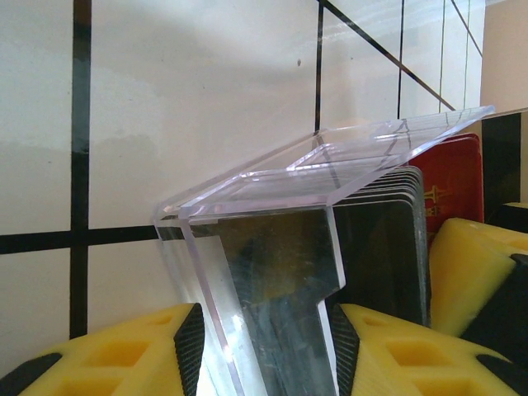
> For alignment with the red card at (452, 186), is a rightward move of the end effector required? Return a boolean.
true
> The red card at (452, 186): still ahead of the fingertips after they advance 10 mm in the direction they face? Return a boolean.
true
